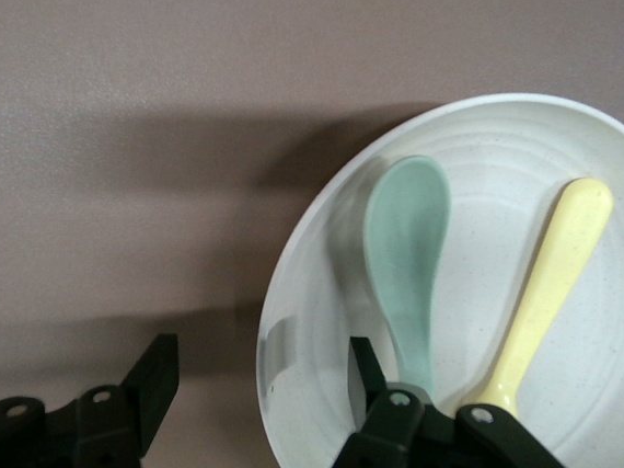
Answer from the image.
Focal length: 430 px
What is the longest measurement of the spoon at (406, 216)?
~7.9 centimeters.
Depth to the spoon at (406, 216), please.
~16.5 centimeters.
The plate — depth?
~18.4 centimeters.
